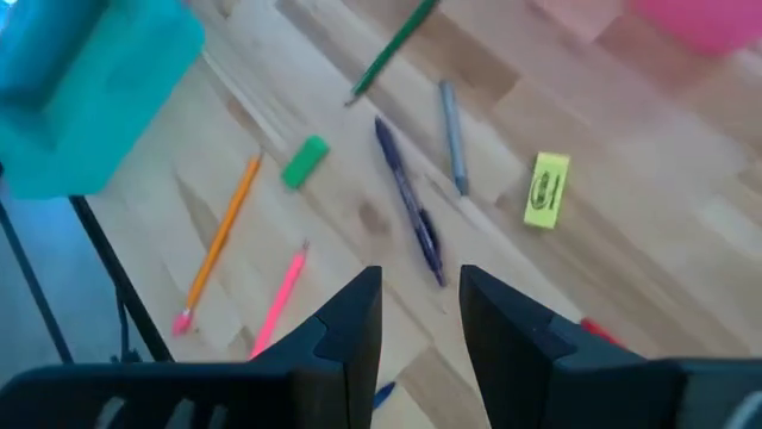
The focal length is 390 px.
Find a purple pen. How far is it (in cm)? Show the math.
Position in the image: (413, 213)
Edge pixels: (379, 118), (444, 282)
Apparent size = √((444 − 379)² + (282 − 118)²) = 176 px
True size ≈ 13.8 cm
Distance = focal length × true size ÷ apparent size = 390 × 13.8 ÷ 176 = 30.6 cm
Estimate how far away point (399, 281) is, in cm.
29.8
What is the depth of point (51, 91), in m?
0.484
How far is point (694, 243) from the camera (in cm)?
22.7
